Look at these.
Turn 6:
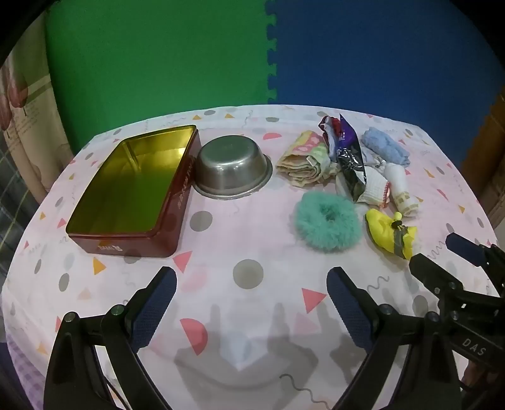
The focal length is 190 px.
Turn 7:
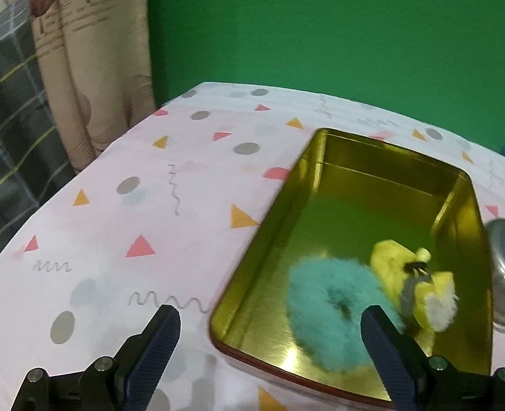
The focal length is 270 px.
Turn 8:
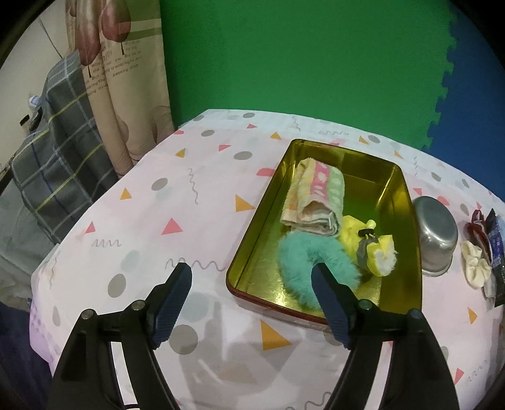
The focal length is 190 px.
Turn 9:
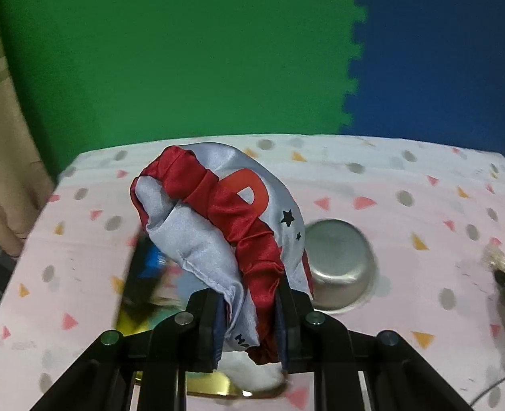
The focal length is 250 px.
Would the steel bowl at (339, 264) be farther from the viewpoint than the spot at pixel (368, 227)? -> no
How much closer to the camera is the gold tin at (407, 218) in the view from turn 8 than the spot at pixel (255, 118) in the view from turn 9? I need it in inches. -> 11.2 inches
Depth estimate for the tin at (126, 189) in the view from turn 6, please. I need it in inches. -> 11.5 inches
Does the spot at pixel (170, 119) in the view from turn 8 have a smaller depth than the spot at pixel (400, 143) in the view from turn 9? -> no
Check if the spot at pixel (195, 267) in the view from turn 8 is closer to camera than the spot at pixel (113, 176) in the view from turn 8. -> yes
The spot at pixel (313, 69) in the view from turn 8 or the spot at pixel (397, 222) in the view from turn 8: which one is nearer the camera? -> the spot at pixel (397, 222) in the view from turn 8
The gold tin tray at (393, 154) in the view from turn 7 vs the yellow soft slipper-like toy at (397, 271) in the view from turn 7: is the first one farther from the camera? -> yes
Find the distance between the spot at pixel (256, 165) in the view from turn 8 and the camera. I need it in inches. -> 12.2 inches
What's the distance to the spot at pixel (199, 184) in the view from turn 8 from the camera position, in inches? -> 11.4 inches
